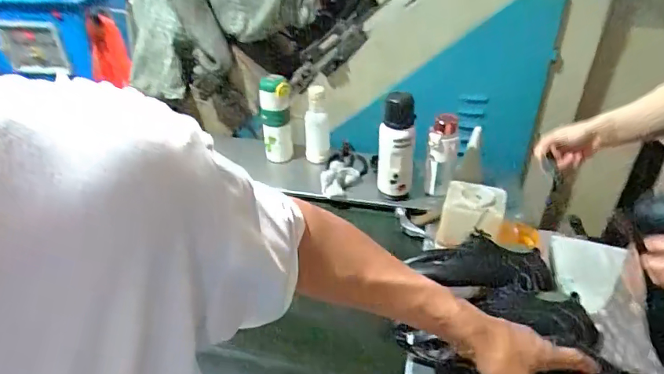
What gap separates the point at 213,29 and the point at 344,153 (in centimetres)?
53.1

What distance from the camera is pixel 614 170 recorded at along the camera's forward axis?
129.8cm

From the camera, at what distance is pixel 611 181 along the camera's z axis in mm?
1326

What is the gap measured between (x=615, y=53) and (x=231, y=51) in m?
1.026

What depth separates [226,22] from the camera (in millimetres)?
1441

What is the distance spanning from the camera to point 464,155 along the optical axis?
1.233 m

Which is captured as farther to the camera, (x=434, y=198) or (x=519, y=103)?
(x=519, y=103)

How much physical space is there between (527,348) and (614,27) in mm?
944

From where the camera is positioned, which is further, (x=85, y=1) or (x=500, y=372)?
(x=85, y=1)

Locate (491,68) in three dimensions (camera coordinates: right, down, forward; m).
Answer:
(0.394, -0.291, 1.158)

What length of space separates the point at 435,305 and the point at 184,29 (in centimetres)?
128.9

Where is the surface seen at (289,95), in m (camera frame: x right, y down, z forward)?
(-0.099, -0.212, 1.090)

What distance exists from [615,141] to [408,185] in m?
0.414

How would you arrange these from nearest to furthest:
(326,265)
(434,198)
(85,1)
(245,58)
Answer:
(326,265) < (434,198) < (245,58) < (85,1)

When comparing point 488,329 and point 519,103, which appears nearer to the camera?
point 488,329

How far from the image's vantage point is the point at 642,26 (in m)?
1.047

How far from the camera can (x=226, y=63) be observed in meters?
1.427

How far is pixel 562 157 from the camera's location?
0.821 m

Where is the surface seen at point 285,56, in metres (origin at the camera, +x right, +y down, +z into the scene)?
(-0.162, -0.453, 1.627)

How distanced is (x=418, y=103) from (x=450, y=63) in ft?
0.511

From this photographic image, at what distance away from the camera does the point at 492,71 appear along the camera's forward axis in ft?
3.828

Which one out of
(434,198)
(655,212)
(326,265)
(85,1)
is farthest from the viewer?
(85,1)

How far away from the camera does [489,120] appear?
127.4cm
